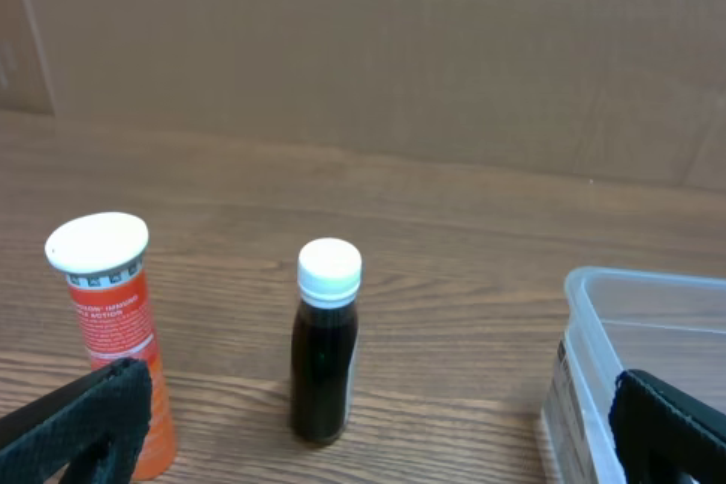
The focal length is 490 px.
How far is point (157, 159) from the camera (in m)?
0.53
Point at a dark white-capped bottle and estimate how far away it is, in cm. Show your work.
Position in the image: (329, 259)
Edge pixels: (293, 338), (356, 343)
Apparent size = √((356 − 293)² + (343 − 338)²) = 63 px
Real size ≈ 3.0 cm
Depth = focal length × real size ÷ apparent size = 490 × 3.0 ÷ 63 = 23.3 cm
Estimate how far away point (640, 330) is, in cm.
26.9
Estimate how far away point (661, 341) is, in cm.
27.2
